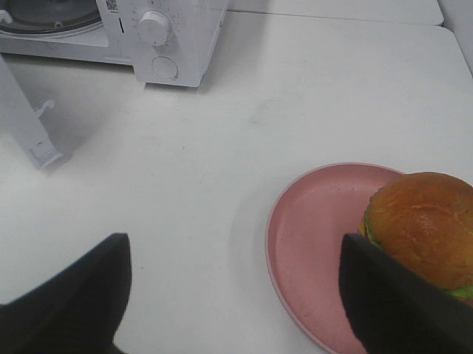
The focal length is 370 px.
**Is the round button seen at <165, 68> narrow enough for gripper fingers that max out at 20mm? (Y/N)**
N

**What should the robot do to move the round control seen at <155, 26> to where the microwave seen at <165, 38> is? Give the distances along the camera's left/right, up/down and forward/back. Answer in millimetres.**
right: 9mm, then down: 10mm, then forward: 13mm

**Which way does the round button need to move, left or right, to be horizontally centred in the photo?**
right

